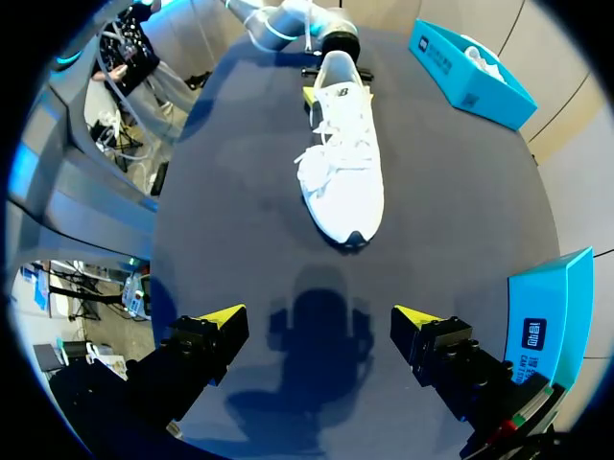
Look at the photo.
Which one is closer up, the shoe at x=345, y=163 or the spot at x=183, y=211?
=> The shoe at x=345, y=163
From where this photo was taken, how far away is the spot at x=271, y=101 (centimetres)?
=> 34.0 cm
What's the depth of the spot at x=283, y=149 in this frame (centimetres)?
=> 30.6 cm
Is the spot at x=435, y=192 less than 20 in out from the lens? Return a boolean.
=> True
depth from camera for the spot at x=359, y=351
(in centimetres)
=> 23.3 cm
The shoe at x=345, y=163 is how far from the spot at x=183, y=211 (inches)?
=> 10.7 in
